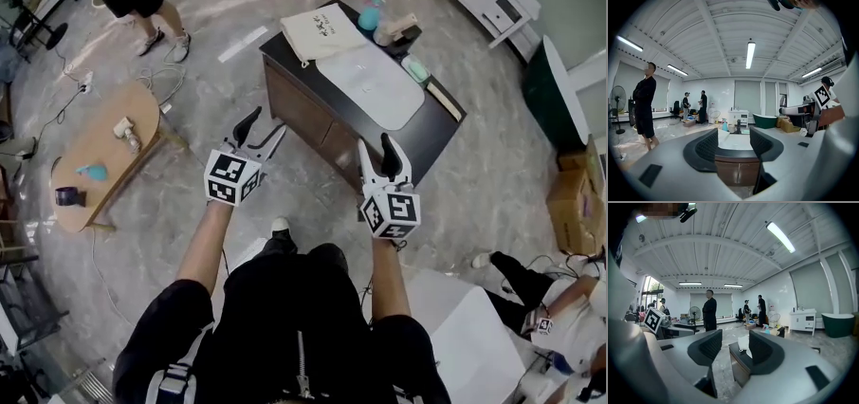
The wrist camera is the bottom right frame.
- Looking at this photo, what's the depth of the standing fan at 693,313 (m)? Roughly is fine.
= 2.94
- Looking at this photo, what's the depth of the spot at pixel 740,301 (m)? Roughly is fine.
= 5.32
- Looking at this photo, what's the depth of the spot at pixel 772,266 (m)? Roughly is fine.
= 2.17
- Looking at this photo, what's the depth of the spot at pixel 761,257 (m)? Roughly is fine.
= 1.49
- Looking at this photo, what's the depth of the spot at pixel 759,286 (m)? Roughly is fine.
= 3.55
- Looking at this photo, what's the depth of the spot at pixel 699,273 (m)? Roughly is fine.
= 2.34
